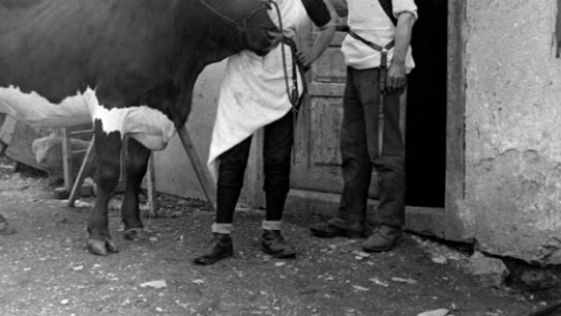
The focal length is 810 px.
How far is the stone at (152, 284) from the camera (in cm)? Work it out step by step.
Edge pixels: (139, 286), (167, 284)
Physical span ≈ 14.5 cm
Apparent span = √((167 - 139)² + (286 - 284)²) = 28 px
Depth = focal length · physical span / apparent span = 810 · 14.5 / 28 = 419.5 cm
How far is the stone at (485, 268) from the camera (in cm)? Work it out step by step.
Edge pixels: (467, 262), (508, 276)
Physical span ≈ 23.9 cm
Apparent span = √((508 - 467)² + (276 - 262)²) = 43 px
Depth = focal length · physical span / apparent span = 810 · 23.9 / 43 = 450.2 cm
